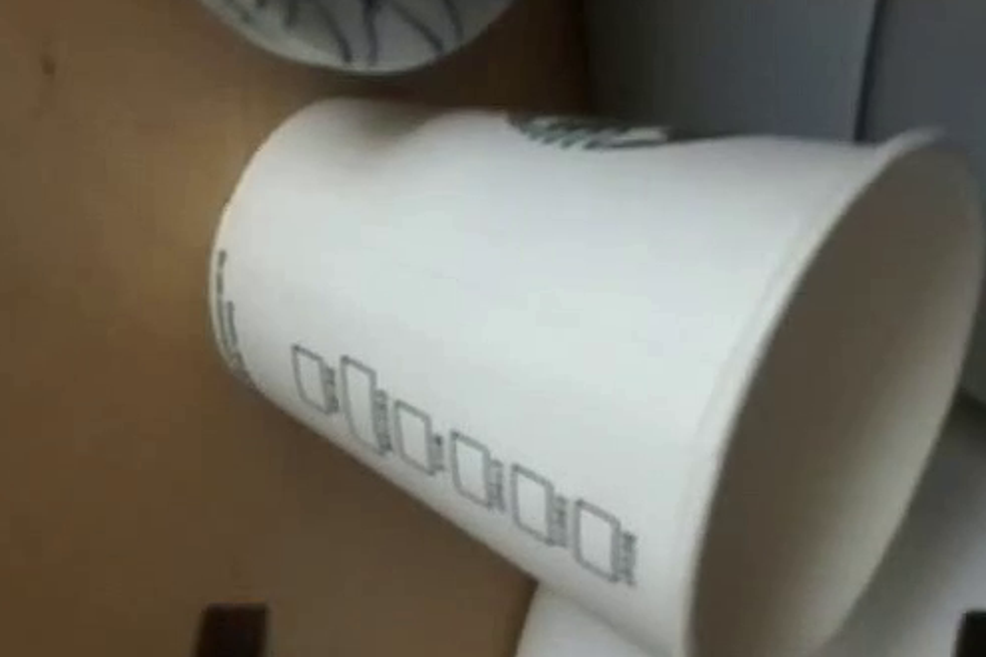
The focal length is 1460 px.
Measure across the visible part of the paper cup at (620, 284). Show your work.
Real span ≈ 9.9 cm
Edge pixels: (362, 102), (912, 489)
Span in the image = √((912 − 362)² + (489 − 102)²) = 673 px
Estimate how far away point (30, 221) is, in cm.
19.9
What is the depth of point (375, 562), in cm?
29.8
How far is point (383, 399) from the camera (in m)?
0.21
